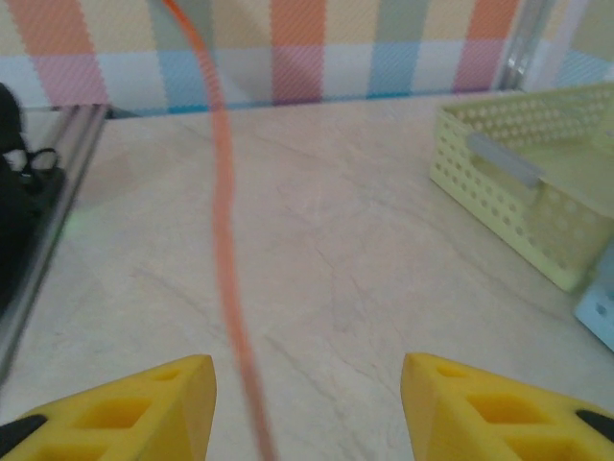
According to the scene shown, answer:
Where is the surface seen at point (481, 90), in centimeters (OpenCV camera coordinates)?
(35.2, -27.8, 73.7)

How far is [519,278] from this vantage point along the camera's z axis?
0.31 m

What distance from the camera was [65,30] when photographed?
0.52m

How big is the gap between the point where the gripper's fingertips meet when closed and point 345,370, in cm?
16.6

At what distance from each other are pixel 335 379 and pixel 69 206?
1.030 ft

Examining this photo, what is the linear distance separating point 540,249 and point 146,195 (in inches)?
14.83

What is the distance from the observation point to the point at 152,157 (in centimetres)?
45.9

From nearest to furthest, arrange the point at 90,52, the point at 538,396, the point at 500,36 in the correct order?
the point at 538,396 < the point at 90,52 < the point at 500,36

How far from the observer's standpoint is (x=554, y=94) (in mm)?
436

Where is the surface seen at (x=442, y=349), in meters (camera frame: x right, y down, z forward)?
(0.098, 0.082, 0.261)

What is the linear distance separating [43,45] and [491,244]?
2.062 feet

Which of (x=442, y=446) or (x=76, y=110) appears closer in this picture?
(x=442, y=446)

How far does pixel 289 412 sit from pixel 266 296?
0.09 meters

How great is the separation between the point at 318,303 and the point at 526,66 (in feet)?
2.22

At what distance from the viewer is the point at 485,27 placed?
0.66 metres

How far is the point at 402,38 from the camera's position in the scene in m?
0.64

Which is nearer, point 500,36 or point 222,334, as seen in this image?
point 222,334

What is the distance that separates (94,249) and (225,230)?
4.55 inches

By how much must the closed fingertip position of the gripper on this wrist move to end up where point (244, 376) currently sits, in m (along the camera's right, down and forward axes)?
(-0.039, 0.058, 0.150)

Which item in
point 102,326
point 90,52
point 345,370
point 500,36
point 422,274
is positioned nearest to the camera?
point 345,370

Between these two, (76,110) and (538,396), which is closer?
(538,396)

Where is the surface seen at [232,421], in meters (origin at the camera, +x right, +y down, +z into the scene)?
(-0.041, 0.111, 0.220)

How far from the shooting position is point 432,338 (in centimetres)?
26.7

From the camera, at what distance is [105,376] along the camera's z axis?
0.24 meters

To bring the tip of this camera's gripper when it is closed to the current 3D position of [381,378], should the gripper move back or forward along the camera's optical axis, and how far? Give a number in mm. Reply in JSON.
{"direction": "forward", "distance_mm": 150}

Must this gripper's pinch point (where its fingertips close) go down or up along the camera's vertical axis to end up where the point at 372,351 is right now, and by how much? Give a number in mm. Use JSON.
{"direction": "down", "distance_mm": 47}

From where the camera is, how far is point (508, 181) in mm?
327
